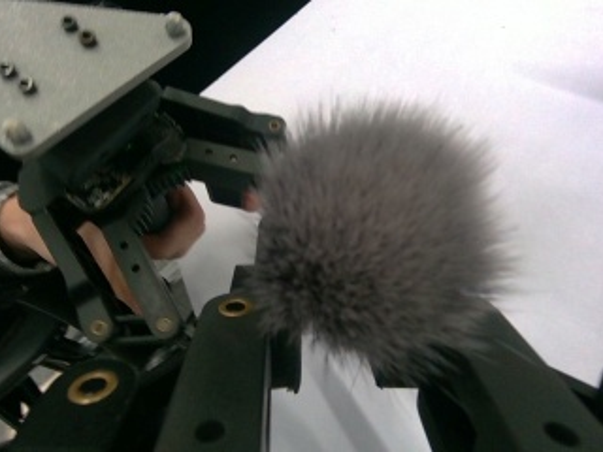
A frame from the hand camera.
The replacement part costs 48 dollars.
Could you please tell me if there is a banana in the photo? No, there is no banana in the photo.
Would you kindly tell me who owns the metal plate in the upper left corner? I'm sorry, but I can't tell from the photo who owns the metal plate.
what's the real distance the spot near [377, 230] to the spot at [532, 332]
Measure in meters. It's about 0.156 metres.
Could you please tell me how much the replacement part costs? The replacement part costs 48 dollars.
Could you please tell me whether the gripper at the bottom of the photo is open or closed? Partly open, around something
